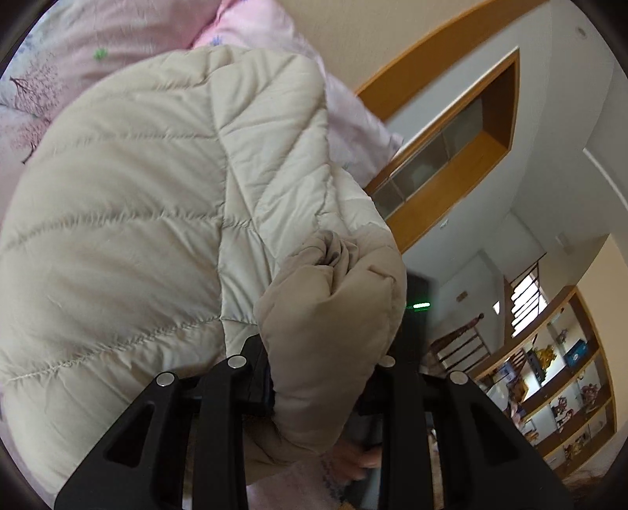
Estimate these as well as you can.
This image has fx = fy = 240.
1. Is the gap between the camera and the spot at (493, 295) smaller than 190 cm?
No.
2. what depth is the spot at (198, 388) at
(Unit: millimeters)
I'd say 67 mm.
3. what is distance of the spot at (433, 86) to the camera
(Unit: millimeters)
Close to 609 mm.
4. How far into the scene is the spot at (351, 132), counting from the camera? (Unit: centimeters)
43 cm, roughly.
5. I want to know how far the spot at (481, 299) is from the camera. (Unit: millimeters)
It's 3625 mm away.
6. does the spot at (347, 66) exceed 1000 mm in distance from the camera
No.
